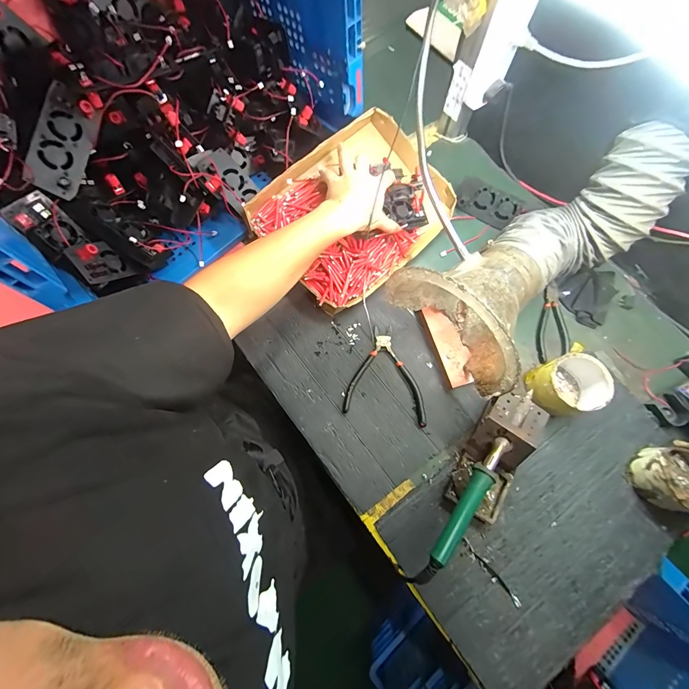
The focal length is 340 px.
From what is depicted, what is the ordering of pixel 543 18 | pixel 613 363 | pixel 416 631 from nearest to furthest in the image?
pixel 543 18, pixel 613 363, pixel 416 631

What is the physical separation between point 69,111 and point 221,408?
0.465 m

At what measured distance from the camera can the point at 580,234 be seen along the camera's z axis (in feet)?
1.612

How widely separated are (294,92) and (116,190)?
344 millimetres

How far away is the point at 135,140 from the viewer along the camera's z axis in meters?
0.534

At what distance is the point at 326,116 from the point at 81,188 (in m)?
0.424

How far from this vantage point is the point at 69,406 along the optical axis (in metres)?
0.185

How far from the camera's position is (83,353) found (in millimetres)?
213

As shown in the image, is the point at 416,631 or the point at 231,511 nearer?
the point at 231,511

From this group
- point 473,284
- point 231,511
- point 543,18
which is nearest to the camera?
point 231,511

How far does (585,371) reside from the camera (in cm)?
52.8

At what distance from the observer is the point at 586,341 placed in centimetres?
55.3

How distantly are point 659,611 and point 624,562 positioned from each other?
480 millimetres

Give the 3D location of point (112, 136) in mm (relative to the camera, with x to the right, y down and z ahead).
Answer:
(-342, -307, 497)

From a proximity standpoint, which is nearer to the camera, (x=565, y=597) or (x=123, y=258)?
(x=565, y=597)

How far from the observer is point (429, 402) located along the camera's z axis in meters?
0.524

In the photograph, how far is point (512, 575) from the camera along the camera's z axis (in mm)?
452

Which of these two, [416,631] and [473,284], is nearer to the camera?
[473,284]

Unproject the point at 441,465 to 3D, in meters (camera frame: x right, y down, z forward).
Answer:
(0.144, 0.180, 0.503)

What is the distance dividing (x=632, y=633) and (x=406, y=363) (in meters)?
0.936

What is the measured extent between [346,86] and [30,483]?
0.661 meters

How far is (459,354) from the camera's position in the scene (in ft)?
1.743

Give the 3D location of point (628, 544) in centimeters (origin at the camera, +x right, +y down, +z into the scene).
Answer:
(39.1, 27.5, 46.5)
